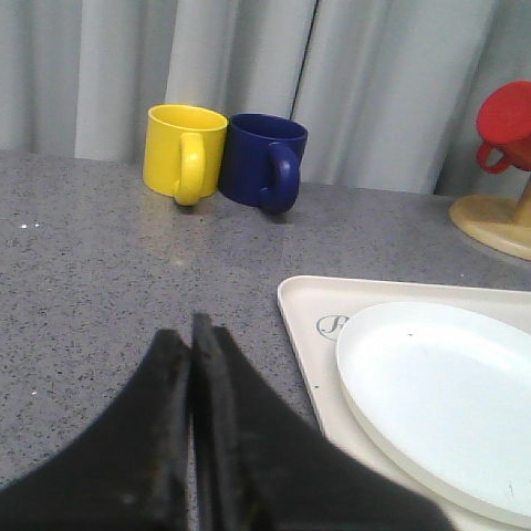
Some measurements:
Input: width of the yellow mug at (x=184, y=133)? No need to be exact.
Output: Maybe 8 centimeters.
